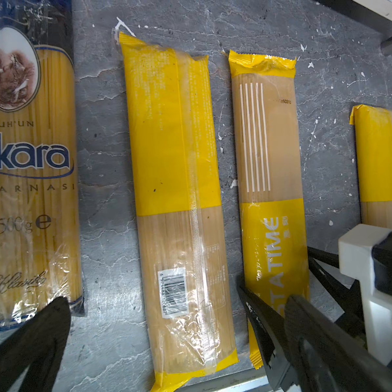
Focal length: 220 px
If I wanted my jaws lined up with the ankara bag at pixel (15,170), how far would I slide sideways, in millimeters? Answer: 111 mm to the left
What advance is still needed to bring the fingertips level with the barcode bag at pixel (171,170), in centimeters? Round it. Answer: 12 cm
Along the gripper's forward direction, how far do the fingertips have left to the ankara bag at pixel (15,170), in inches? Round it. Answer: 3 in
